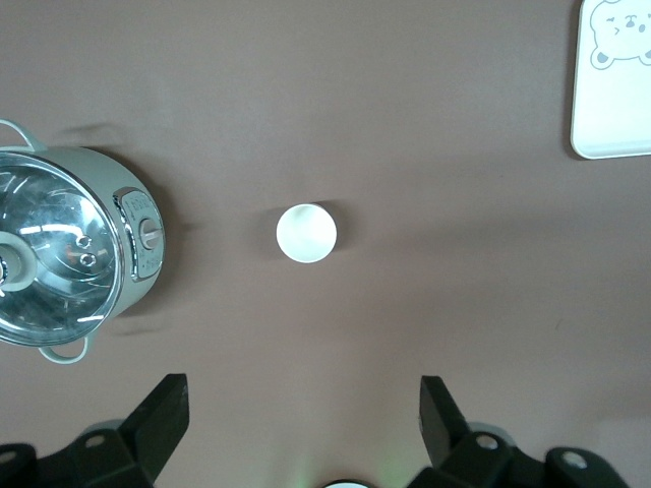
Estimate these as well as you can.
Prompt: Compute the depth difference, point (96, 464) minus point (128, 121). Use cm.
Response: -46.2 centimeters

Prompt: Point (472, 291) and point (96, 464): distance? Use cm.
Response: 58.2 centimeters

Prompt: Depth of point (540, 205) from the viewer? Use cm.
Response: 57.2 centimeters

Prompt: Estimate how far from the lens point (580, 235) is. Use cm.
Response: 58.1 centimeters

